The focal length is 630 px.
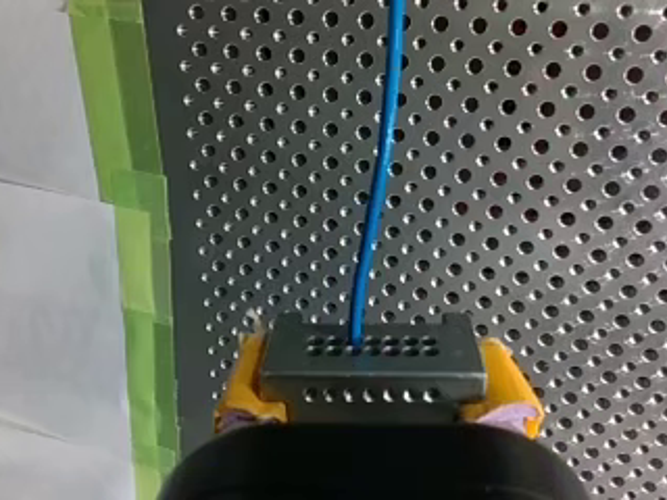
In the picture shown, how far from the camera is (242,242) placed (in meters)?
0.42

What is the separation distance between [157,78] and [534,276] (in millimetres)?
258

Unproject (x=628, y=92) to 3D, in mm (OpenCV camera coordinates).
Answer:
(152, -81, 320)

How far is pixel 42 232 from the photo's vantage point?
1.542 ft

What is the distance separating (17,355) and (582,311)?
1.481ft

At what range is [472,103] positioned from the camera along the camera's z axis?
346 mm

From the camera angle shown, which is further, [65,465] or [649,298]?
[65,465]

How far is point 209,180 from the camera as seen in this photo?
16.20 inches

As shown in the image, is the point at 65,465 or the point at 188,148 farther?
the point at 65,465

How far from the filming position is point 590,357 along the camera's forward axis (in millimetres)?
382

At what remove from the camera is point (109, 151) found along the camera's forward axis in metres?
0.42

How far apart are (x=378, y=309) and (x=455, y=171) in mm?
106

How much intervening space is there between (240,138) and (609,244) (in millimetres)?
228

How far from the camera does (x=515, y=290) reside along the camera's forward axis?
37.9cm

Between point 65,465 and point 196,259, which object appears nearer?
point 196,259

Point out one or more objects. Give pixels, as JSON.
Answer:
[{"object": "grey connector", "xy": [372, 361]}, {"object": "blue cable", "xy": [378, 188]}]

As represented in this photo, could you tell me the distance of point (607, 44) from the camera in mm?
314

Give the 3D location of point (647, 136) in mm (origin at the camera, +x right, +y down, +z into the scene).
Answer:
(165, -60, 326)
